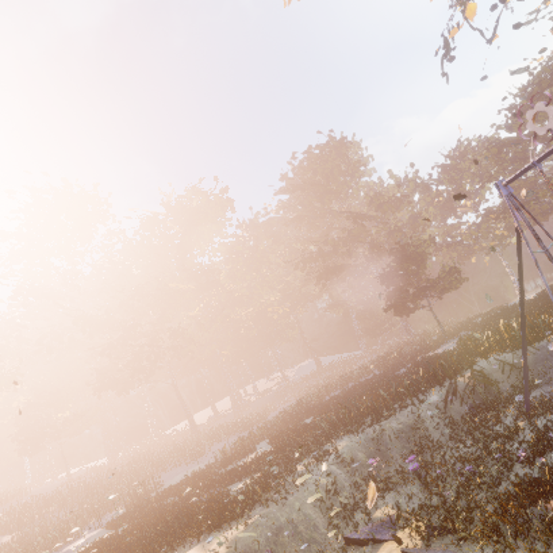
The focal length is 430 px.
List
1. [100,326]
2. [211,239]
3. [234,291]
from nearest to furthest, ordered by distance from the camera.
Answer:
[100,326]
[234,291]
[211,239]

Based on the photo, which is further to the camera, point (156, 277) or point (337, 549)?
point (156, 277)

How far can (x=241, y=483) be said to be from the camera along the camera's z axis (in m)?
19.2

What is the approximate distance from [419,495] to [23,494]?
60.9 m

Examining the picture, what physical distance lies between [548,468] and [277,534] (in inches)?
265

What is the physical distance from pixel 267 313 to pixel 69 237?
33475 mm

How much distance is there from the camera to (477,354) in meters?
20.6

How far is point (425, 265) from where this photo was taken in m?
35.4

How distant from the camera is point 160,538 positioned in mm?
14441

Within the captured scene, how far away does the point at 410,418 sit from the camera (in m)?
16.3

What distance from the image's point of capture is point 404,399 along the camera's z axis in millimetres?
17755

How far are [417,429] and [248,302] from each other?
167 feet

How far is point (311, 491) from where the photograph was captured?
42.9 feet

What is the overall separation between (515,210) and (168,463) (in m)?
42.6

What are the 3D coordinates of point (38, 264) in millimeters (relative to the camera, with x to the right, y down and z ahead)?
(-34365, -1838, 62562)

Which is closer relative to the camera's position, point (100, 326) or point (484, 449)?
point (484, 449)

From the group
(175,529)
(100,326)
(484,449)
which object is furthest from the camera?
(100,326)

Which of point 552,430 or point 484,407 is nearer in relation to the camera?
point 552,430

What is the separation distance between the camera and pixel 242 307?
65951 millimetres

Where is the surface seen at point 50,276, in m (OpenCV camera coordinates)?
(-35.71, -0.09, 68.58)

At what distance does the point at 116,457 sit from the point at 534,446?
61395 mm

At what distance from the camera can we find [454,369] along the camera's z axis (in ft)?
63.7

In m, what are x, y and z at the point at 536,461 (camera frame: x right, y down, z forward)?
(5.98, 4.25, 10.12)
